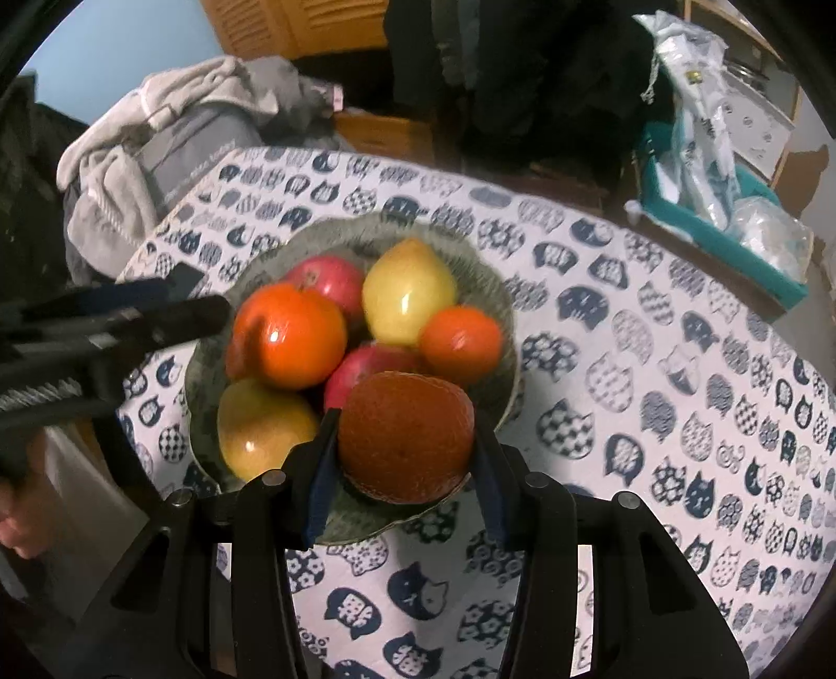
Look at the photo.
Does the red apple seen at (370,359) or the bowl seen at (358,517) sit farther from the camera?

The red apple

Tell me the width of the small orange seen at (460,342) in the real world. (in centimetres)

About 4.3 cm

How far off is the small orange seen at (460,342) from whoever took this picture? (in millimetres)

About 168 mm

